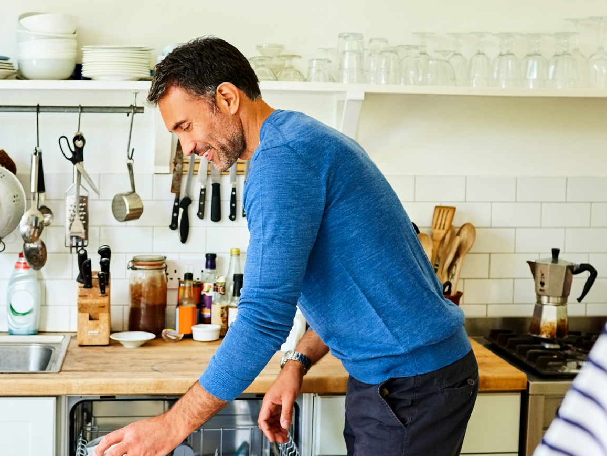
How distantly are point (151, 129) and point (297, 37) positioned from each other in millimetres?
554

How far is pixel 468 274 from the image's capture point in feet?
11.0

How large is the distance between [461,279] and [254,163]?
1482 millimetres

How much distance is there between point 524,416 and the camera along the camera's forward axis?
277 centimetres

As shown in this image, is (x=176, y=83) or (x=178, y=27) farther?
(x=178, y=27)

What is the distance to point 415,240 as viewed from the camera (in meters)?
2.22

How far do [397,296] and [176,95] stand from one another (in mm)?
652

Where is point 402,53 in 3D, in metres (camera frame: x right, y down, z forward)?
(0.31, -0.55, 3.18)

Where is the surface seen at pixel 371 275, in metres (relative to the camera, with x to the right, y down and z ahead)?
(0.14, 0.10, 2.09)

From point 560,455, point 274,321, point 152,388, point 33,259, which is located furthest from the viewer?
point 33,259

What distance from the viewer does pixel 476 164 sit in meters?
3.35

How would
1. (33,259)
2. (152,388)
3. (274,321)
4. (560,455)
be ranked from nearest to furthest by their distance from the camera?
(560,455) → (274,321) → (152,388) → (33,259)

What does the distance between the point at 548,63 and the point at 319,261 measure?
1.43 metres

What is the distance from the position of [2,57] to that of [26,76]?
0.30 ft

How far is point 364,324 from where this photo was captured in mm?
2129

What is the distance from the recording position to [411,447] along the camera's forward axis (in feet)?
7.14

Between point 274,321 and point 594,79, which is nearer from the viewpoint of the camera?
point 274,321

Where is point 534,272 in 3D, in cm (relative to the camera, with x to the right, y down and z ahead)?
(73, 14, 323)

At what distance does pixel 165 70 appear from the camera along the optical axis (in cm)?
221

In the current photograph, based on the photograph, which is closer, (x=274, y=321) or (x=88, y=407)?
(x=274, y=321)

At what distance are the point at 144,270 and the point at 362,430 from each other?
1139 millimetres

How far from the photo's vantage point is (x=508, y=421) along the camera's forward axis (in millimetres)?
2758

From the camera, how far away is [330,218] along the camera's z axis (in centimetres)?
208
